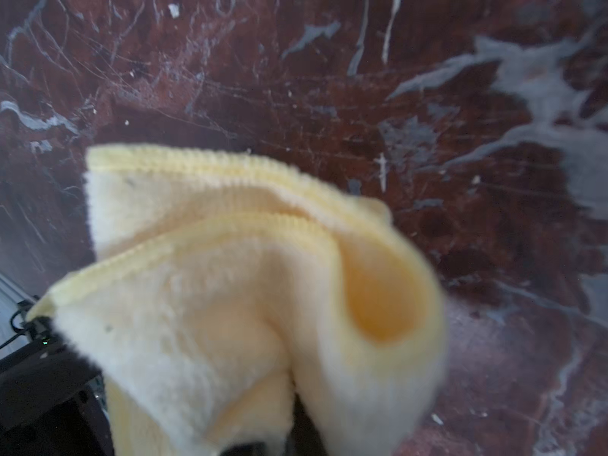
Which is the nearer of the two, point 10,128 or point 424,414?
point 424,414

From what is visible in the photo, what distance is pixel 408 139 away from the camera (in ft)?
0.302

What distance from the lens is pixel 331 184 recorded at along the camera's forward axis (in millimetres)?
106

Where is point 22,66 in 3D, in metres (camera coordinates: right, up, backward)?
(-0.203, 0.109, -0.160)

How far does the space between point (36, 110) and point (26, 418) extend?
197mm

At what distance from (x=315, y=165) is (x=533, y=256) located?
0.249ft

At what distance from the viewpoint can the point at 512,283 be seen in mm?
95

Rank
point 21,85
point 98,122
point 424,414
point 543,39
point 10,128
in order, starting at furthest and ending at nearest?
point 10,128
point 21,85
point 98,122
point 424,414
point 543,39

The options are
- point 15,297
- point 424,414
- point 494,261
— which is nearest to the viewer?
point 494,261

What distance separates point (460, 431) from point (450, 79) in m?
0.131

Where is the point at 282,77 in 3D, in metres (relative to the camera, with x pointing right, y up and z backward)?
(-0.009, 0.055, -0.100)

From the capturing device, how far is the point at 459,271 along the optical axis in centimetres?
10.0

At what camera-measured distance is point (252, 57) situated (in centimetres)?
10.1

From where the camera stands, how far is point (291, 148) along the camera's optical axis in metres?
0.108

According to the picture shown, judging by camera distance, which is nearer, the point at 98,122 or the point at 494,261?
the point at 494,261

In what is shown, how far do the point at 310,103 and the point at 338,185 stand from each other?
31 millimetres

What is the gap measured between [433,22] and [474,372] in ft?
0.380

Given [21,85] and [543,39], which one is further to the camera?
[21,85]

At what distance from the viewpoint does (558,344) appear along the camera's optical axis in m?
0.096

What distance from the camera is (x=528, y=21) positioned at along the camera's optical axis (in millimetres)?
74

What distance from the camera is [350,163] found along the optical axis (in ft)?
0.331

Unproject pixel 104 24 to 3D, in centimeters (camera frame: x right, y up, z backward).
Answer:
(-10.5, 10.0, -12.3)

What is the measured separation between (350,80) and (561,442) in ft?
0.472
